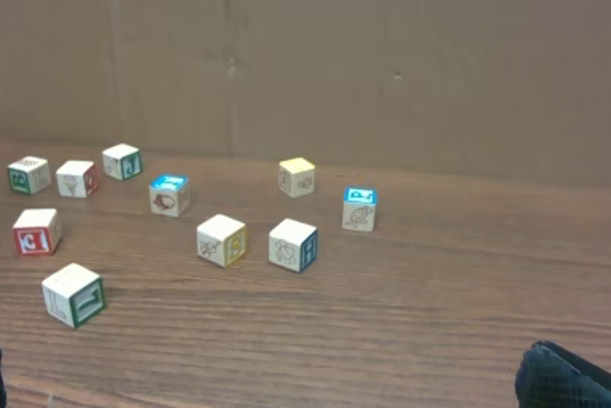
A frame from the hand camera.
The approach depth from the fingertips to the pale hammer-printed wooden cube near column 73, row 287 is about 227 mm.
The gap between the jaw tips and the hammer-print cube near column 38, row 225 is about 401 mm.
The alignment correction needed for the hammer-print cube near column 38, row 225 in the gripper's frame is 203 mm to the left and 151 mm down.
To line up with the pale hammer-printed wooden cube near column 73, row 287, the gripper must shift left.
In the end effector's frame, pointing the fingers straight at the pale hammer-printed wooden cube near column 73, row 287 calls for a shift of 142 mm to the left and 152 mm down.
